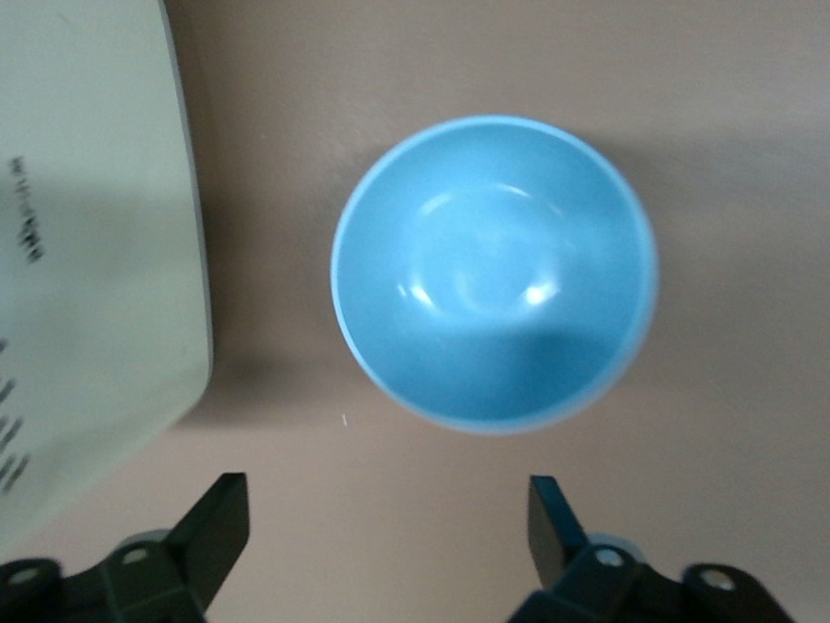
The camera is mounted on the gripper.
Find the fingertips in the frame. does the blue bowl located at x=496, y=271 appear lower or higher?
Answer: In the frame, the blue bowl located at x=496, y=271 appears higher than the fingertips.
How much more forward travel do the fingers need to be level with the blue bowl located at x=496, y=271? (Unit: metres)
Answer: About 0.088m along the axis.
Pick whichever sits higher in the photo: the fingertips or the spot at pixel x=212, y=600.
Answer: The fingertips are higher in the photo.
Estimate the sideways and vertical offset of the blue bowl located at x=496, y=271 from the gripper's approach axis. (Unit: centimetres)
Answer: Go 4.8cm to the right and 7.7cm up.
